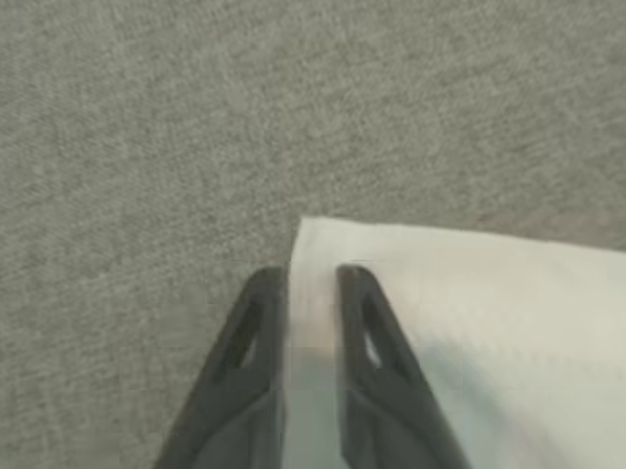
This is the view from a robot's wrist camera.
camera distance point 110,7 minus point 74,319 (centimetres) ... 2.0
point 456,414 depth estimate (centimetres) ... 9.4
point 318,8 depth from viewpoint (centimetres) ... 11.7
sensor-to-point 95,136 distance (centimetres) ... 11.3
